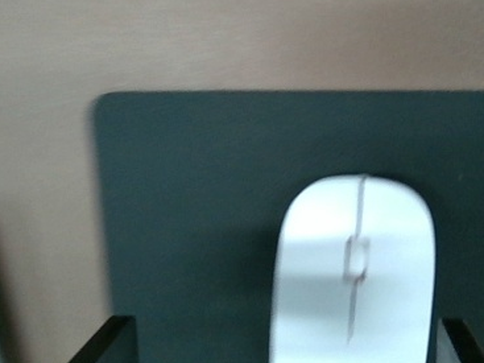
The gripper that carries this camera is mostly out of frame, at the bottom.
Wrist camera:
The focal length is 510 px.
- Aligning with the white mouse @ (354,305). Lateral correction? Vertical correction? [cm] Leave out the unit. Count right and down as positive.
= 2.3, -0.4
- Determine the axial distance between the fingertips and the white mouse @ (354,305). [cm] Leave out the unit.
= 2.3
